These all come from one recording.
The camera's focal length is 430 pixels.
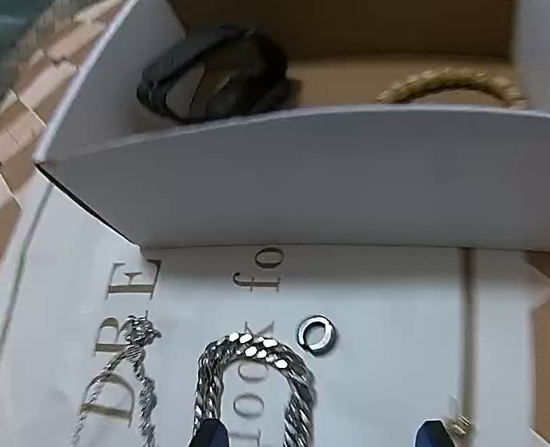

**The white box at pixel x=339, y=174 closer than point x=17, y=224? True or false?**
True

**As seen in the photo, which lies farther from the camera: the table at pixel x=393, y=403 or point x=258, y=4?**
Point x=258, y=4

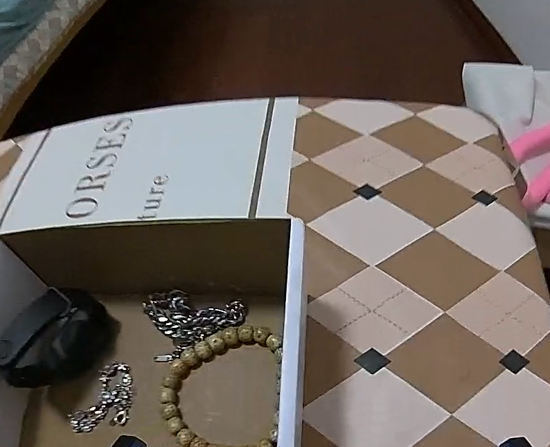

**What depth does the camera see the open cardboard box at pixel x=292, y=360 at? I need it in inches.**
Approx. 5.9 inches

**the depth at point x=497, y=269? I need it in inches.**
Approx. 9.6 inches

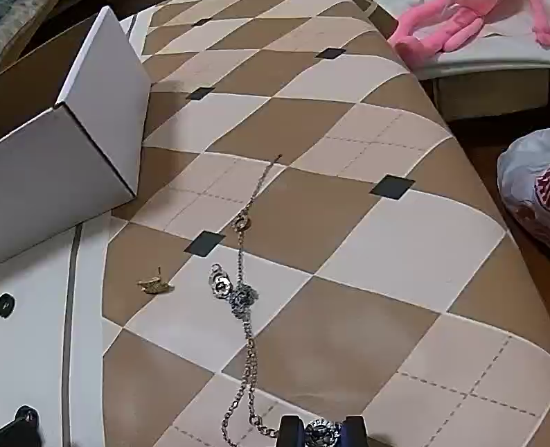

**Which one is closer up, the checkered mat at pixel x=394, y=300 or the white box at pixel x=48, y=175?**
The checkered mat

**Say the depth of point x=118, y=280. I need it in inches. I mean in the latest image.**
Approx. 7.5 inches

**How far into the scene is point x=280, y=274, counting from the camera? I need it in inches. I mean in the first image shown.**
Approx. 6.4 inches

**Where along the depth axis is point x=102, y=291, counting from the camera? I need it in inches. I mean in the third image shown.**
Approx. 7.5 inches

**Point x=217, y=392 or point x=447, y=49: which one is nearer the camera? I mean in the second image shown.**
Point x=217, y=392

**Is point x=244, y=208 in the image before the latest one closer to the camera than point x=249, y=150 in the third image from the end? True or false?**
False

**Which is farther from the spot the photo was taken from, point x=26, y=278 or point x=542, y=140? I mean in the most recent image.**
Point x=542, y=140

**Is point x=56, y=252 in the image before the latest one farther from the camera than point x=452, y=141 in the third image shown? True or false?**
True

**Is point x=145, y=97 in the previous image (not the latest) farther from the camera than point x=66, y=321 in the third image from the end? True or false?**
True

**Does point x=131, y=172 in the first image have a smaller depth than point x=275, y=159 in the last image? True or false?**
True

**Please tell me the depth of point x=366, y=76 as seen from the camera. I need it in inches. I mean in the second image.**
Approx. 45.7 inches

